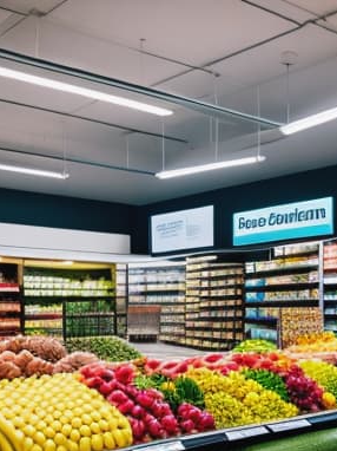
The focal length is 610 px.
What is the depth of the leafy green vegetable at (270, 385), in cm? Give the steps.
Edge pixels: (242, 371), (289, 399)
Real span ≈ 33.5 cm
Span in pixels = √((289 − 242)² + (399 − 371)²) = 55 px
Depth = focal length × real span / span in pixels = 610 × 33.5 / 55 = 371.5 cm
